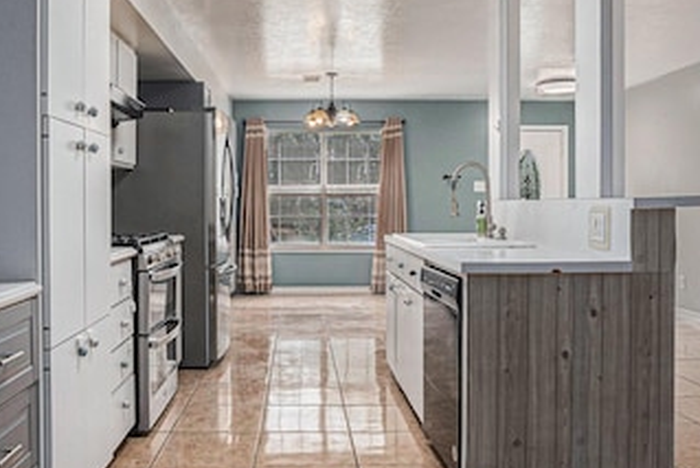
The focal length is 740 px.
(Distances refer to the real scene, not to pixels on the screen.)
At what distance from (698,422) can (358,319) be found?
3497mm

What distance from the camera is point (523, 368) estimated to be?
2602 millimetres

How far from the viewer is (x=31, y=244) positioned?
6.69 ft

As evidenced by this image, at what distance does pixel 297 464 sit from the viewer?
9.88 feet

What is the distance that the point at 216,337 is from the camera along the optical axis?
15.6 ft

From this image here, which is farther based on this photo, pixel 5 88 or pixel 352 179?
pixel 352 179

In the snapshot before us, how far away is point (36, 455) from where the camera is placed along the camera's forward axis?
6.65 ft

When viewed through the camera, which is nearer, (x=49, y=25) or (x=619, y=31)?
(x=49, y=25)

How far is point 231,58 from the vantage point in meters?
6.33

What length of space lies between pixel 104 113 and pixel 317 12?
2574 millimetres

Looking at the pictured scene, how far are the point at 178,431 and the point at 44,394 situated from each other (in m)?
1.42

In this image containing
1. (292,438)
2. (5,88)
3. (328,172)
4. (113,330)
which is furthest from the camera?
(328,172)

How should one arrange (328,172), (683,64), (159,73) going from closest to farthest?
(159,73), (683,64), (328,172)

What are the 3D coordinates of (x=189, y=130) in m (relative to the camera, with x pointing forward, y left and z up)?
(4.51, 1.00, 0.64)

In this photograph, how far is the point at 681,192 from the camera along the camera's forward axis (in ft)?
22.8

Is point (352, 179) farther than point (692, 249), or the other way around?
point (352, 179)

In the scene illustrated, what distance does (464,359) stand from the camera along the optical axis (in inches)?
103

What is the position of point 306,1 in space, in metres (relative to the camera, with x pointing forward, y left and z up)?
(4.66, 0.29, 1.48)

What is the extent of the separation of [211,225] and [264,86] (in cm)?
364

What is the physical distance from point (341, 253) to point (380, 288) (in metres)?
0.67

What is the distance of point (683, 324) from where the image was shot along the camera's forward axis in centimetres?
678

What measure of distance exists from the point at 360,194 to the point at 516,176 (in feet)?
15.5

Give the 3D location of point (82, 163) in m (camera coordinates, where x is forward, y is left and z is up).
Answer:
(2.41, 0.89, 0.23)
